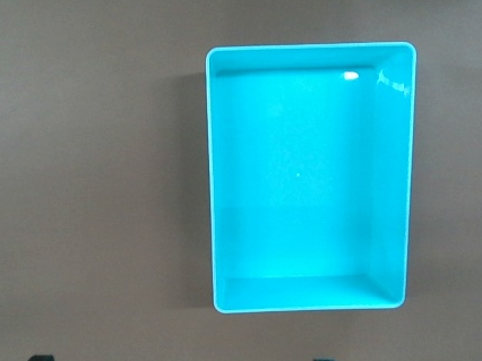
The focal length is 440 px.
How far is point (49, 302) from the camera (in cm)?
65.5
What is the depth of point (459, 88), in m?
0.600
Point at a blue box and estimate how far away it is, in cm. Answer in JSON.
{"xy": [310, 294], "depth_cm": 58.2}
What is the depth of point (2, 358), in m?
0.671
